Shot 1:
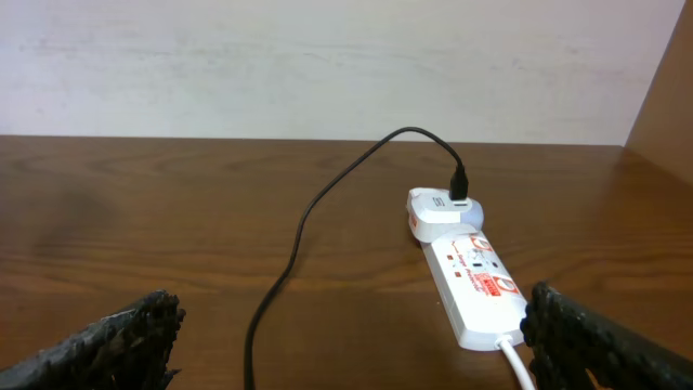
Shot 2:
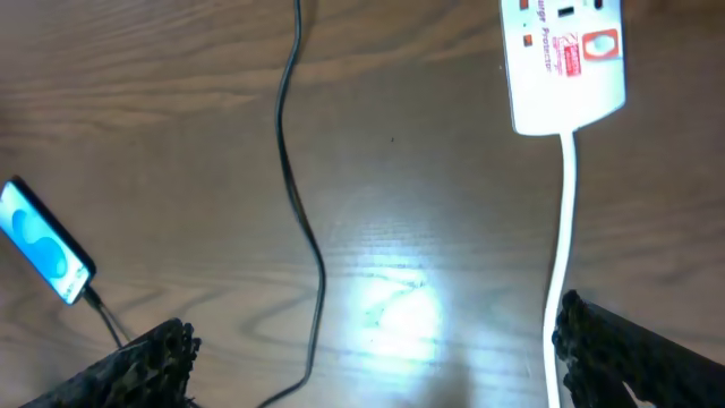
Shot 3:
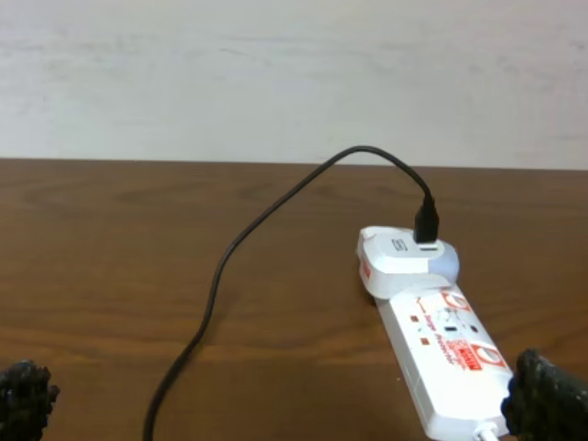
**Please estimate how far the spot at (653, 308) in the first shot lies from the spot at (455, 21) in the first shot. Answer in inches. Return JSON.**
{"result_in": 17.2}

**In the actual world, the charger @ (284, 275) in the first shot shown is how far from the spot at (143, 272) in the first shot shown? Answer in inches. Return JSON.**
{"result_in": 5.2}

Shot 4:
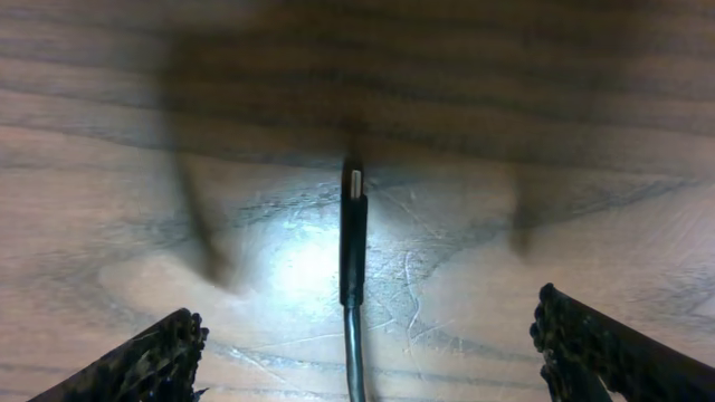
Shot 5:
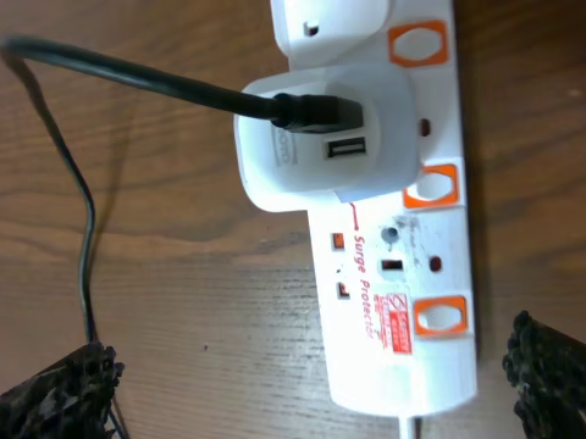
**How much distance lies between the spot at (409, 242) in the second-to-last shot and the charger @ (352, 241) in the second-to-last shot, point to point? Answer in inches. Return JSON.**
{"result_in": 0.7}

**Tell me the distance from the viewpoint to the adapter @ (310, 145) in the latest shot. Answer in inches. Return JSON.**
{"result_in": 5.3}

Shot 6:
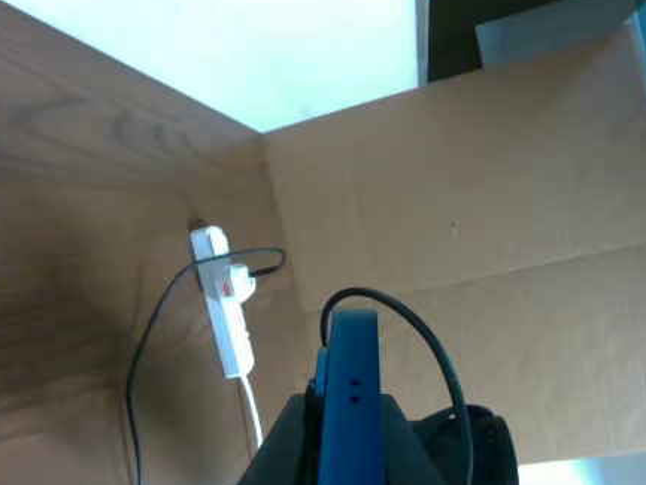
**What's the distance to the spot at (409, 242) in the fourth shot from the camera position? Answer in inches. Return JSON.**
{"result_in": 4.2}

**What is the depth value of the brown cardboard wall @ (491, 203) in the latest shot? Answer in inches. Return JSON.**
{"result_in": 37.8}

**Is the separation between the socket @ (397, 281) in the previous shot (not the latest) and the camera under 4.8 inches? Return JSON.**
{"result": false}

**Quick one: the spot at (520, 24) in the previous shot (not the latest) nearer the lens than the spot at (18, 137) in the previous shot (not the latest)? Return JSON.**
{"result": true}

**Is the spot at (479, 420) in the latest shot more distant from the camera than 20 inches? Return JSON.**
{"result": false}

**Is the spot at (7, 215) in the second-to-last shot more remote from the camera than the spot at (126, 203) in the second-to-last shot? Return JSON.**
{"result": true}

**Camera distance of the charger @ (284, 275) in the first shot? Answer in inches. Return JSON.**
{"result_in": 12.9}

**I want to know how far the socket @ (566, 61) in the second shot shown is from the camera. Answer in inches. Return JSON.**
{"result_in": 8.8}

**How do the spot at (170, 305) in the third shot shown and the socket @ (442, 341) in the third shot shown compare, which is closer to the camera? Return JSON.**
{"result": "socket @ (442, 341) in the third shot shown"}

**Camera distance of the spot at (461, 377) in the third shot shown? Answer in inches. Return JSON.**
{"result_in": 11.1}

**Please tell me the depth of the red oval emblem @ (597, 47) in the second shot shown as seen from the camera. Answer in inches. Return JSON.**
{"result_in": 8.6}

